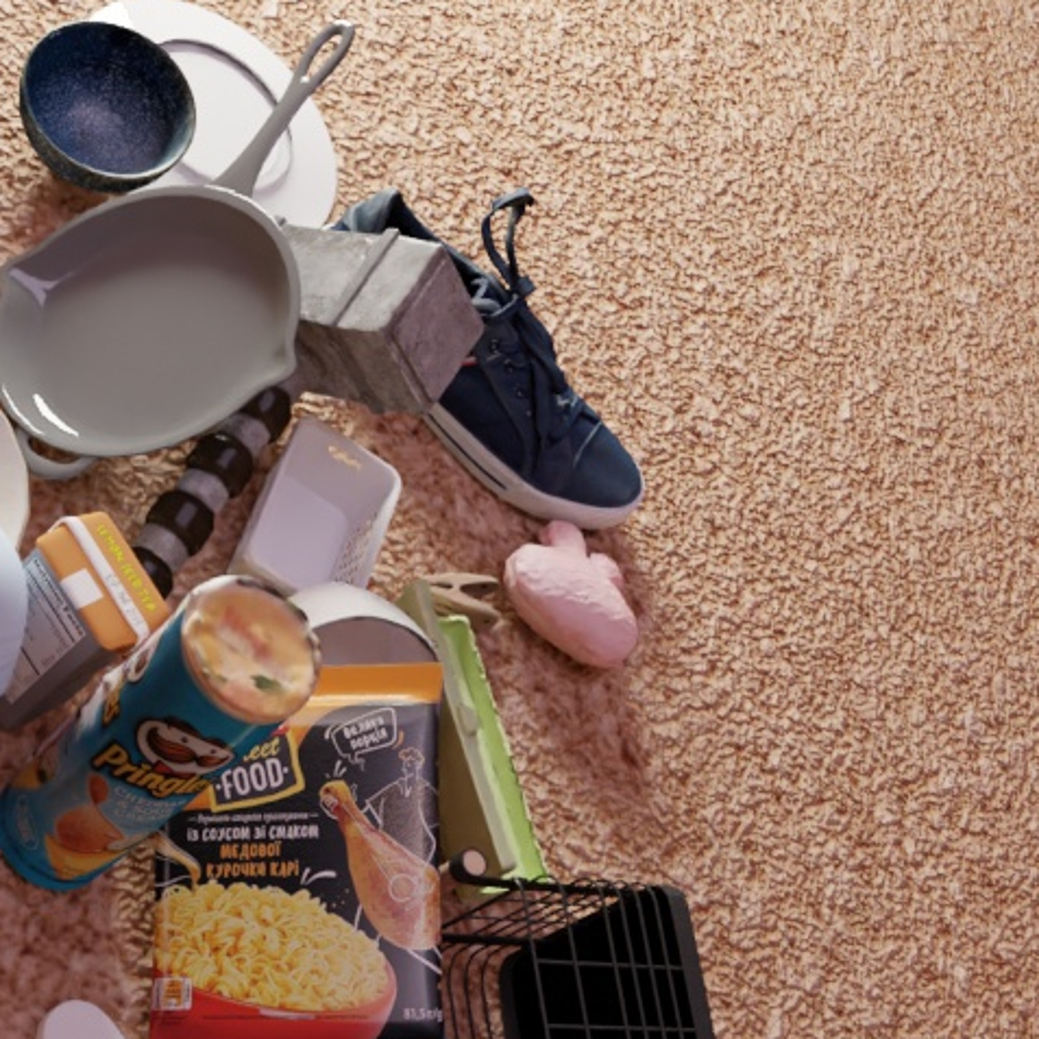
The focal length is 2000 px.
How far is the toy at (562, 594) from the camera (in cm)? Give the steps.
Edges: (521, 546), (630, 656)
Physical size ≈ 10.5 cm
Apparent size = sqrt((630 - 521)^2 + (656 - 546)^2) = 155 px
Depth = focal length * physical size / apparent size = 2000 * 10.5 / 155 = 135.5 cm
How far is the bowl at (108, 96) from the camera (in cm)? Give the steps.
Edges: (19, 106), (194, 106)
Physical size ≈ 11.2 cm
Apparent size = 194 - 19 = 175 px
Depth = focal length * physical size / apparent size = 2000 * 11.2 / 175 = 128.0 cm
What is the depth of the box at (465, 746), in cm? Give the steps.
Edges: (410, 582), (500, 876)
Physical size ≈ 18.9 cm
Apparent size = sqrt((500 - 410)^2 + (876 - 582)^2) = 307 px
Depth = focal length * physical size / apparent size = 2000 * 18.9 / 307 = 123.1 cm
